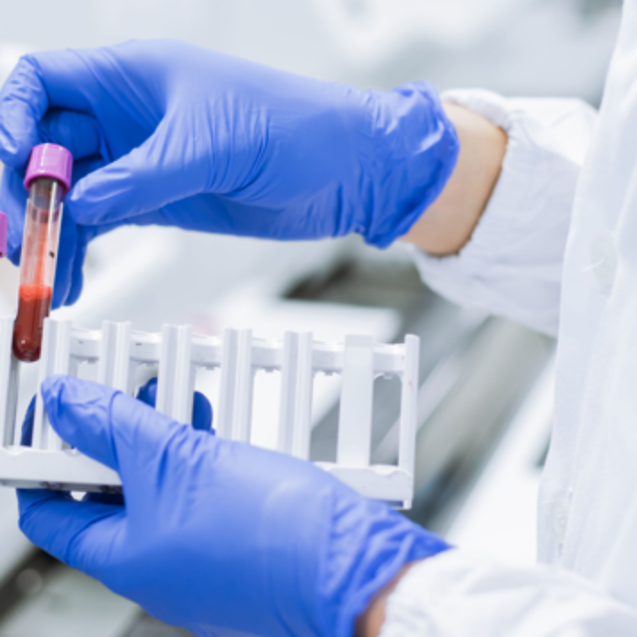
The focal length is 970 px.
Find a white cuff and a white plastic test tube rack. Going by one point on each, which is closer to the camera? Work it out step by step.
White cuff: at (519, 212), depth ≈ 41.8 cm
White plastic test tube rack: at (118, 374), depth ≈ 32.2 cm
Comparison: 32.2 < 41.8
Closer: white plastic test tube rack
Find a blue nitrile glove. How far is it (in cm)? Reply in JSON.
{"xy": [217, 147], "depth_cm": 37.0}
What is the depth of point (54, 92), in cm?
38.9
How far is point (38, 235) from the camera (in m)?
0.338
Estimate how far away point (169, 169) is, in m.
0.356
